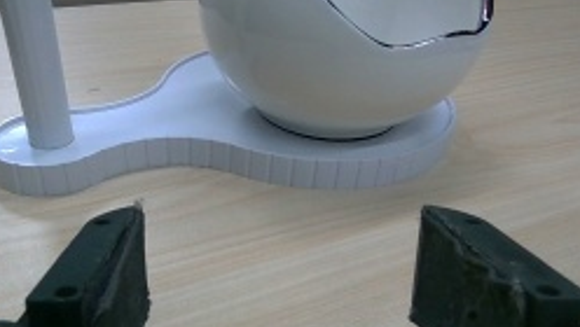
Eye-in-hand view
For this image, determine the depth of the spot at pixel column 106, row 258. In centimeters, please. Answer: About 7.6 cm.
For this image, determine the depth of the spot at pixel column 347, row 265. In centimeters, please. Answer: About 19.2 cm.
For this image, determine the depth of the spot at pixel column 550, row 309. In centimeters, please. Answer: About 6.8 cm.
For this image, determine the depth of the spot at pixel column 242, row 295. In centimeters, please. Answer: About 17.2 cm.
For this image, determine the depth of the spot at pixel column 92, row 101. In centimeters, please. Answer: About 29.5 cm.
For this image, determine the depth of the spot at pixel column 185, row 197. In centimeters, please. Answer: About 22.0 cm.
